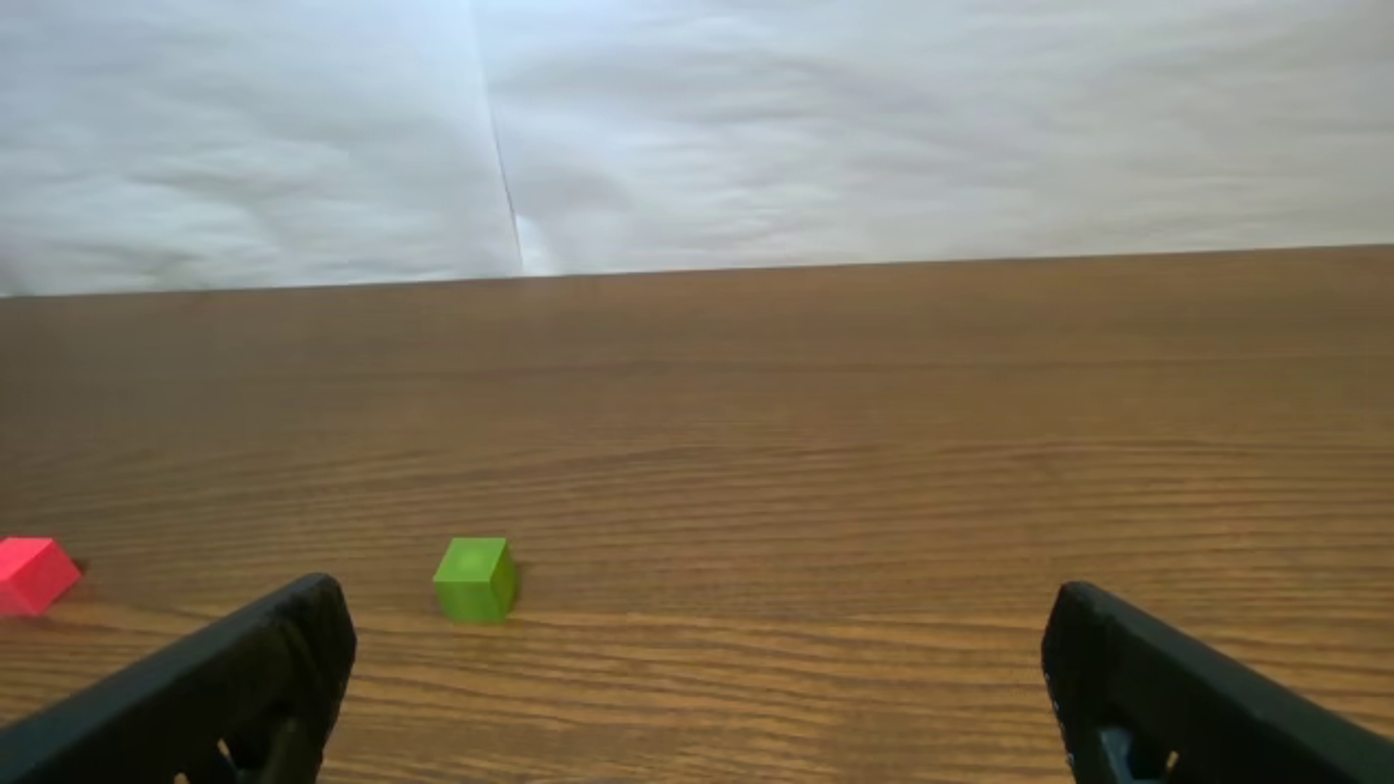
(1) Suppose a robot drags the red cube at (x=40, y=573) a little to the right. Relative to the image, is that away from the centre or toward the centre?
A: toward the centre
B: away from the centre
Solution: A
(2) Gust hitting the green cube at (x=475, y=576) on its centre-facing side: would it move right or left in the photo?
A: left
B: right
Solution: A
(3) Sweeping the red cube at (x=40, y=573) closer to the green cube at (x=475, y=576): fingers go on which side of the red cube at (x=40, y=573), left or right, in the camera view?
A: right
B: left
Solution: B
